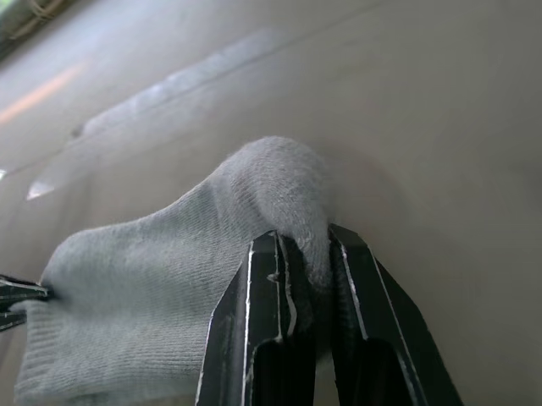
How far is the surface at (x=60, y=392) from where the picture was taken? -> 13.2 centimetres from the camera.
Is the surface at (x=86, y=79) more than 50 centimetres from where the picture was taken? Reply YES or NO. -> NO
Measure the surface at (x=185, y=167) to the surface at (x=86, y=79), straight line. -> roughly 19.8 centimetres
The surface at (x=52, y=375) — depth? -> About 13.7 centimetres.
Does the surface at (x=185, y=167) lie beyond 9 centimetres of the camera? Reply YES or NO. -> YES
